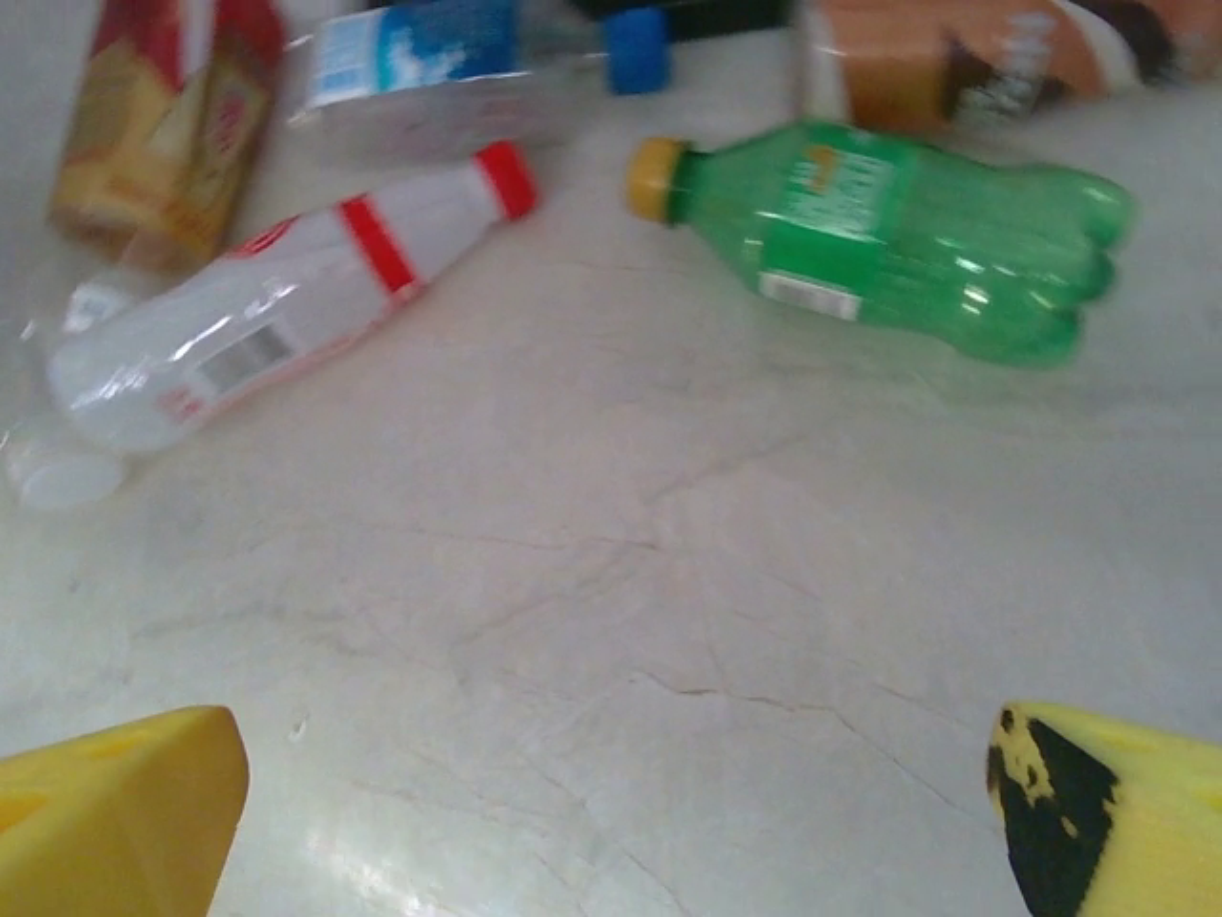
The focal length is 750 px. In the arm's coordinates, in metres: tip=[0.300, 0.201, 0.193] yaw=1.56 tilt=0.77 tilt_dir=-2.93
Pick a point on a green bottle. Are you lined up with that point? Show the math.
Green bottle: at (898, 230)
Where the gripper would land if lowered straight down: (720, 706)
Error right in the image: about 0.066 m
Error up in the image: about 0.141 m
Image right, in the arm's axes = (cos(yaw), sin(yaw)) = (cos(1.56), sin(1.56)) = (0.011, 1.000)
Image up, in the arm's axes = (-sin(yaw), cos(yaw)) = (-1.000, 0.011)
Move = error right * image right + error up * image up = 0.066 * (0.011, 1.000) + 0.141 * (-1.000, 0.011) = (-0.140, 0.068) m
New position = tip + move = (0.300, 0.201) + (-0.140, 0.068) = (0.160, 0.269) m
Length of the move = sqrt((-0.140)^2 + 0.068^2) = 0.156 m
Lined up (within 0.02 m)? 0.156 >= 0.02, so no
